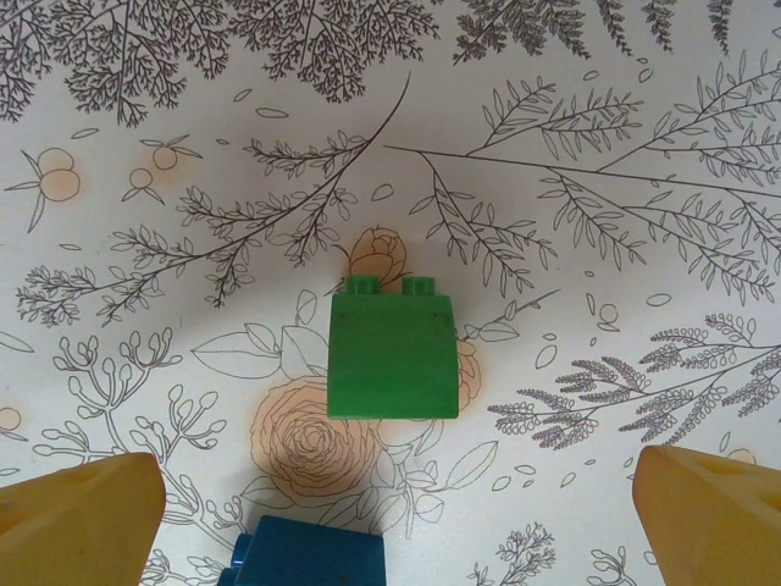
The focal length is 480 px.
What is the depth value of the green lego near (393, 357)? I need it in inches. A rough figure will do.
5 in.
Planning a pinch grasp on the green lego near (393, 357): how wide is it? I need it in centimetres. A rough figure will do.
3 cm.
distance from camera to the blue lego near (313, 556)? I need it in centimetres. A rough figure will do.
13 cm.
